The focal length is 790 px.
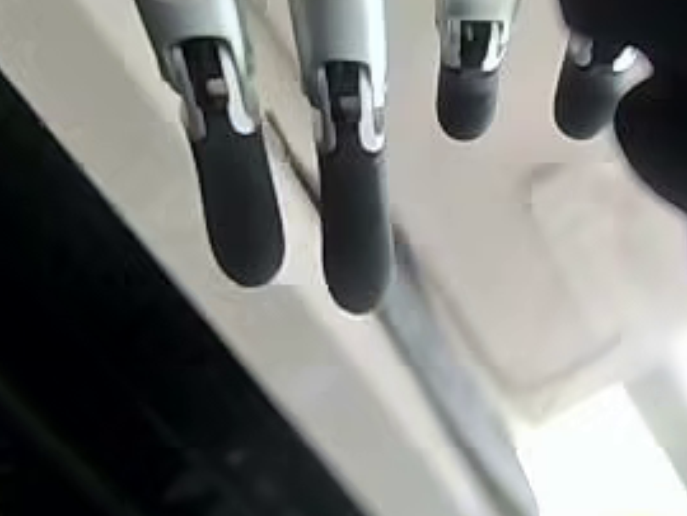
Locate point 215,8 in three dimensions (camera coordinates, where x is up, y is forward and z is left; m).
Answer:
(0.040, 0.135, 0.020)

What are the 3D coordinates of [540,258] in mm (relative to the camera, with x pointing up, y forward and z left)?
(1, 954, -243)

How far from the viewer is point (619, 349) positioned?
99.7 cm

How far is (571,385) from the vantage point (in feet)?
3.334

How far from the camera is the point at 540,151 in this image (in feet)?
2.975

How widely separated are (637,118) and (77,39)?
0.281 metres

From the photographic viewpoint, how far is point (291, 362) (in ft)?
1.176

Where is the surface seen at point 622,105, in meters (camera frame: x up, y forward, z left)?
(0.014, 0.072, -0.026)

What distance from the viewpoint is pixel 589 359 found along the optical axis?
100.3 centimetres

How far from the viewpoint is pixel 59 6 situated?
31.1cm

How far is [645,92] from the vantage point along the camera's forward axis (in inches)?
2.70

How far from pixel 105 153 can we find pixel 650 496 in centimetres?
89.3

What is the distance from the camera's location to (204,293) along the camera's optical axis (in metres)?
0.349

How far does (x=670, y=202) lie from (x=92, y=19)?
11.18 inches

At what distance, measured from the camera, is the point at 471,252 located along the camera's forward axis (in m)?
0.953

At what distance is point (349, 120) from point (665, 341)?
0.948 meters
